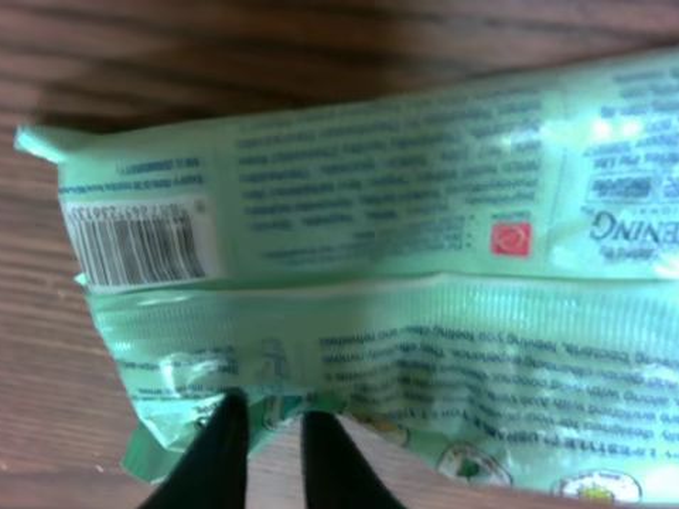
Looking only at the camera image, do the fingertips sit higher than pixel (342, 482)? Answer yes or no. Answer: Yes
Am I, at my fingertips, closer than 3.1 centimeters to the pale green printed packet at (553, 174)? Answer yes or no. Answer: No
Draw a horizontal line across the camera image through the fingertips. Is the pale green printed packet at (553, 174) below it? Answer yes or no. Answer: No
